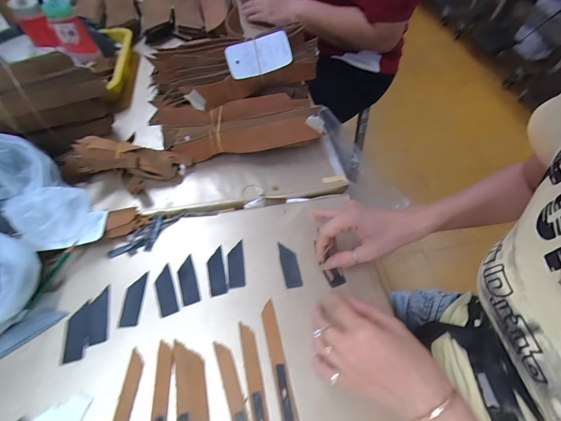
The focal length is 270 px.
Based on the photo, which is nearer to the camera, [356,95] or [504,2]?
[356,95]

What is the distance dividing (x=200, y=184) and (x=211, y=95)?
14.0cm

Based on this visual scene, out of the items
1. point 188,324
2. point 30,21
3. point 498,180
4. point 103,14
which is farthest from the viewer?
point 103,14

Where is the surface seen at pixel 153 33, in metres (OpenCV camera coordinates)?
(-0.320, -0.446, 0.678)

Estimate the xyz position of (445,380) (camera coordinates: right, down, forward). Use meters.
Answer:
(0.140, 0.145, 0.230)

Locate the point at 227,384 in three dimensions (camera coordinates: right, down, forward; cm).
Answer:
(-5.7, 18.6, 28.8)

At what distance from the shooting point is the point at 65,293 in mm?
331

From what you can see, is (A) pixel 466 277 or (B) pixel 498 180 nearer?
(B) pixel 498 180

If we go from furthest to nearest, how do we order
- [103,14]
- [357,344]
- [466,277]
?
[466,277], [103,14], [357,344]

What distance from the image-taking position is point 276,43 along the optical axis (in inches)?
17.53

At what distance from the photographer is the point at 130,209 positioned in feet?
1.29

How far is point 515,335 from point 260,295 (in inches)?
9.71

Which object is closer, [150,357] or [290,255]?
[150,357]

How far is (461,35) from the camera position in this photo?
1877mm

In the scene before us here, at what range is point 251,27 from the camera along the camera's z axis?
76.7 centimetres

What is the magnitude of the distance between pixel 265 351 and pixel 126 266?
0.698 feet

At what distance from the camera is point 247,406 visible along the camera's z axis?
0.28 m

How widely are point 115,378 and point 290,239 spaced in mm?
253

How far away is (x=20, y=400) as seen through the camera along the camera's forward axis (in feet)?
0.89

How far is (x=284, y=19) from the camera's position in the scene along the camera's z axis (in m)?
0.73

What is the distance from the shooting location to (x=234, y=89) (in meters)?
0.45

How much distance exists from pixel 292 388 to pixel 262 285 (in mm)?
118

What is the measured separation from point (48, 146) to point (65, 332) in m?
0.28
